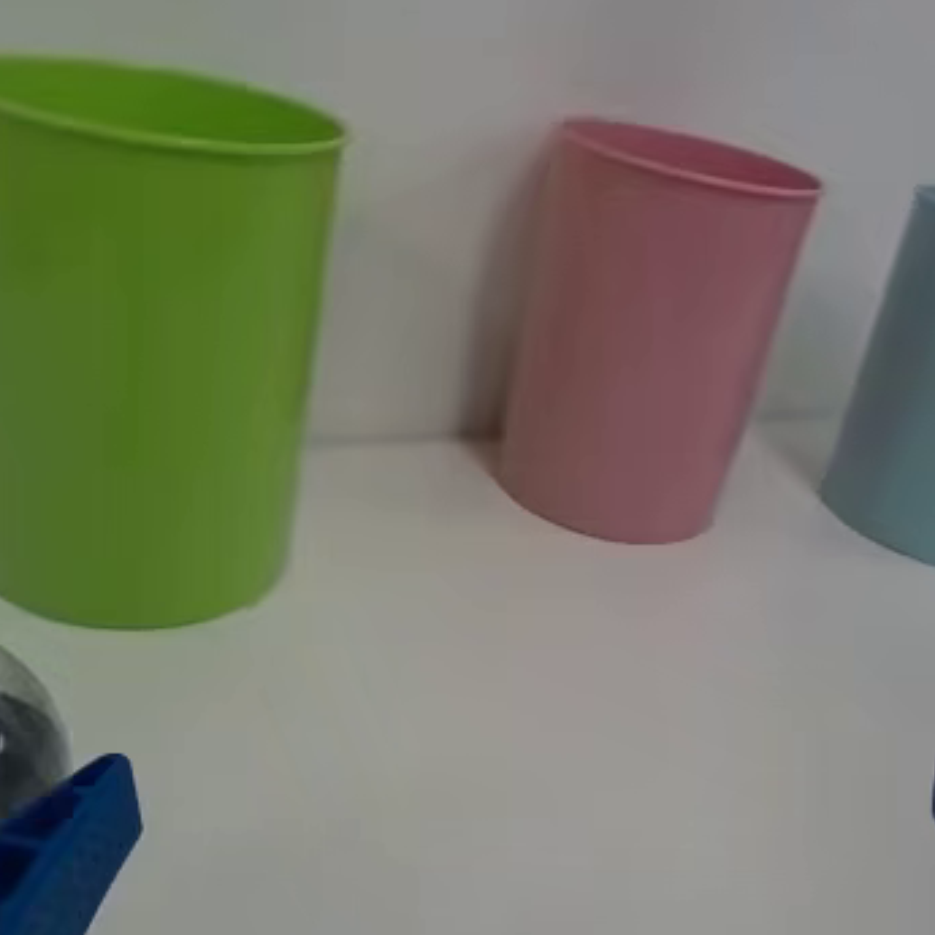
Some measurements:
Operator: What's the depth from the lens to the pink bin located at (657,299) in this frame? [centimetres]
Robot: Maybe 57.2 cm.
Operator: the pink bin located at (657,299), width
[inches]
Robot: The pink bin located at (657,299): about 5.5 in.
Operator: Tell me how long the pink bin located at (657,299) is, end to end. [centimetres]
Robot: I make the pink bin located at (657,299) about 26.2 cm.
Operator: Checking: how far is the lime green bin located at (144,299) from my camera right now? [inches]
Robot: The lime green bin located at (144,299) sits about 16.0 in away.
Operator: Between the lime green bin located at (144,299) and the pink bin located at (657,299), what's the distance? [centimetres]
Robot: I get 27.2 cm.
